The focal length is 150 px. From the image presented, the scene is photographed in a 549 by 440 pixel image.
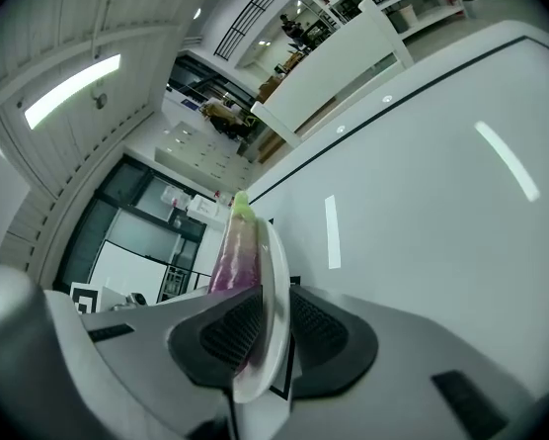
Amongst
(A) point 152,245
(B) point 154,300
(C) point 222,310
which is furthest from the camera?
(A) point 152,245

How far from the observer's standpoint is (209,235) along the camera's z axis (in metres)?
2.727

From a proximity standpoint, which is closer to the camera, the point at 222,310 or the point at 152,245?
the point at 222,310

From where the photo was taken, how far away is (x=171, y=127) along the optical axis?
2407mm

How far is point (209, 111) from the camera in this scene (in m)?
2.734

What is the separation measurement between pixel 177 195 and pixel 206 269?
54.56 inches

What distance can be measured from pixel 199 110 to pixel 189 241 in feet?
10.185

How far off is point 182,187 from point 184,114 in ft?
5.927

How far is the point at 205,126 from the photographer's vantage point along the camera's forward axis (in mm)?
2917

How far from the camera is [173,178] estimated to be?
2378mm

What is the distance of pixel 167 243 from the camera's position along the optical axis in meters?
2.356

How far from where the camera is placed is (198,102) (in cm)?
303.8

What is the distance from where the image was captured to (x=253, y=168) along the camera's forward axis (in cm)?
302.9

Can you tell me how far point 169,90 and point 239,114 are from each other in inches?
75.64

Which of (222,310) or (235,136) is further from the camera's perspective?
(235,136)

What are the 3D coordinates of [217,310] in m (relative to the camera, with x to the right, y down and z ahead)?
(-0.028, 0.045, 0.065)

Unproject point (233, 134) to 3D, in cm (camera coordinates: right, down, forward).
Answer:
(-98.6, -204.3, 320.8)

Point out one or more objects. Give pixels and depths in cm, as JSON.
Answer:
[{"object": "eggplant", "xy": [234, 249], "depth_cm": 12.7}]
